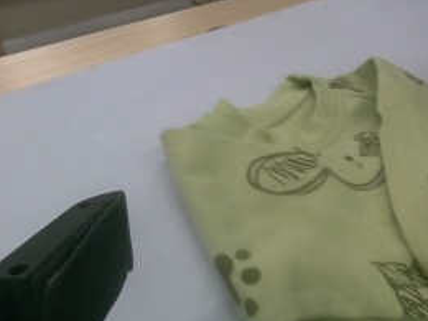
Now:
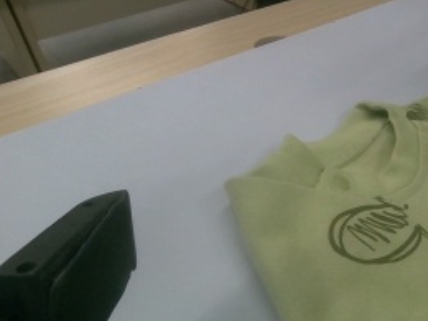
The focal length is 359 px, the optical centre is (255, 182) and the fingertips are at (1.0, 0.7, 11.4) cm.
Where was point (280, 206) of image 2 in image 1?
[206, 152]
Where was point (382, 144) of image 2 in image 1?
[306, 108]
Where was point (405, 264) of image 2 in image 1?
[311, 195]
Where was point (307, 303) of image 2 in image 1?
[222, 222]
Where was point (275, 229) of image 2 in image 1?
[200, 168]
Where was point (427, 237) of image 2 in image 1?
[332, 176]
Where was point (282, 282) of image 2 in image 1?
[202, 207]
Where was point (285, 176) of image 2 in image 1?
[213, 130]
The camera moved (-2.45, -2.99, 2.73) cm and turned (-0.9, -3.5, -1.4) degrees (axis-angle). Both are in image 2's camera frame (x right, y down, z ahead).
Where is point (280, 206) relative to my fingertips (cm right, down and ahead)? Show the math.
Same point in image 1: (206, 152)
Lens distortion: small
With the camera's turn undone = (206, 152) rotated by (0.9, 3.5, 1.4) degrees = (229, 146)
Parallax in y = 146 − 206 = -60 px
Pixels from centre = 146 − 182 = -36 px
Depth = (focal length × move down − pixels from centre × move ahead) / parallax = (359 × (-2.99) − (-36) × 2.73) / (-60) = (-1073.41 − (-98.28)) / (-60) = -975.13 / (-60) = 16.3 cm
Right of the camera = (x − centre x) × depth / focal length = (280 − 255) × 16.3 / 359 = 1.1 cm
Down from the camera = (y − centre y) × depth / focal length = (206 − 182) × 16.3 / 359 = 1.1 cm
Offset = (right, down, depth) − fingertips = (1.1, 1.1, 16.3) − (1.0, 0.7, 11.4) = (0.1, 0.4, 4.9) cm
Would closing now pinch that exact spot? no
